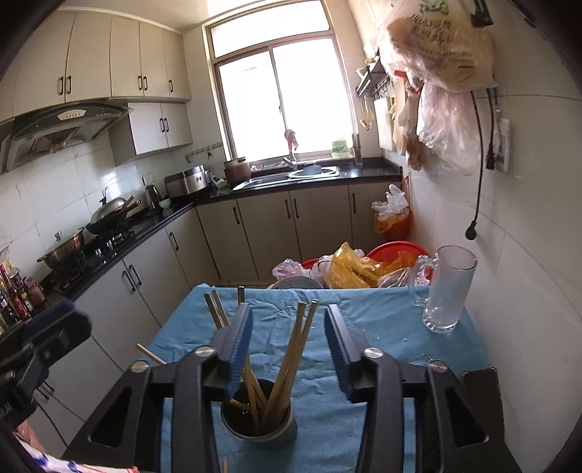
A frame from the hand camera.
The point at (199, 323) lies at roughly 1.6 feet from the camera.
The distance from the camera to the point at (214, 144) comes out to 6.0 feet.
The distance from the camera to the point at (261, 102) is 5.4 feet.
